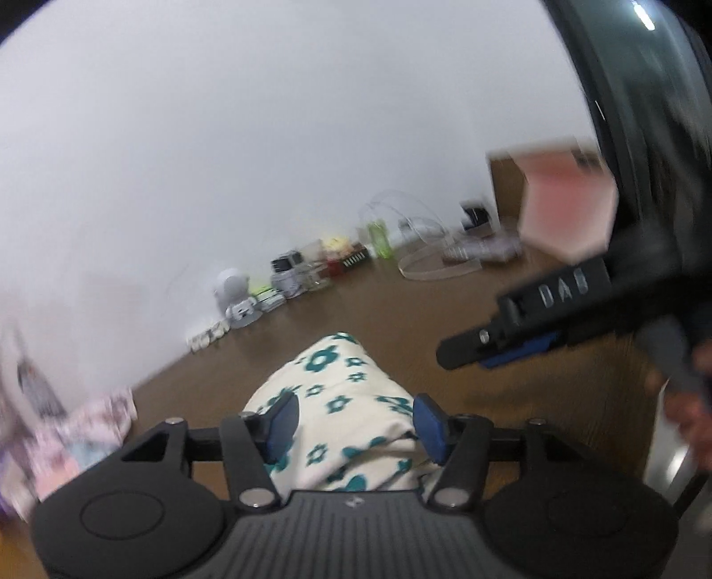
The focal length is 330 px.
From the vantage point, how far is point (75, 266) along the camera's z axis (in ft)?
1.693

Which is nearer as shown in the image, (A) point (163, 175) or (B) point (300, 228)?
(A) point (163, 175)

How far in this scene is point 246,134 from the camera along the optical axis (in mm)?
716

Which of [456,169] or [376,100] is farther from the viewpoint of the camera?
[456,169]

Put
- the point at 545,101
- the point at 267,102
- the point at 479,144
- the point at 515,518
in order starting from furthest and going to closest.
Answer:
the point at 479,144 → the point at 545,101 → the point at 267,102 → the point at 515,518

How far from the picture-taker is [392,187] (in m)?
1.003

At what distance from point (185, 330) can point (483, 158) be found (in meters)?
1.303

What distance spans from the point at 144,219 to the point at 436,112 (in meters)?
1.099

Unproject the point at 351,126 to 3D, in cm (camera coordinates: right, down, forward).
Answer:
(-1.5, -60.0, 89.0)

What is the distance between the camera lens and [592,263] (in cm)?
9.8

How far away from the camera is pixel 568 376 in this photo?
0.223 m

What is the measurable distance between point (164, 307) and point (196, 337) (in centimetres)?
10.1

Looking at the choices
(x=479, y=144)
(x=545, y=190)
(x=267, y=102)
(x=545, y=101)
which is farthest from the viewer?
(x=479, y=144)

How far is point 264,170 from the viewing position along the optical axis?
29.98 inches

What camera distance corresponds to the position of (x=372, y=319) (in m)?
0.472

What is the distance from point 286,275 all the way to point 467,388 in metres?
0.577

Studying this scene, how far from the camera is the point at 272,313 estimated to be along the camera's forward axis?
69.8cm

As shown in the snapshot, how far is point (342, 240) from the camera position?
86.3 centimetres

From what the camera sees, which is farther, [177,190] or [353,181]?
[353,181]

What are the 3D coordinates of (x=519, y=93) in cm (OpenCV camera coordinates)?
(63.9, -89.9, 95.4)

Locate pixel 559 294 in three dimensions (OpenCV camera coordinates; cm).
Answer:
(7.8, -1.1, 11.1)

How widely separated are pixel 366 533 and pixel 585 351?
10.72 inches

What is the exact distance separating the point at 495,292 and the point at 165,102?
83.1cm
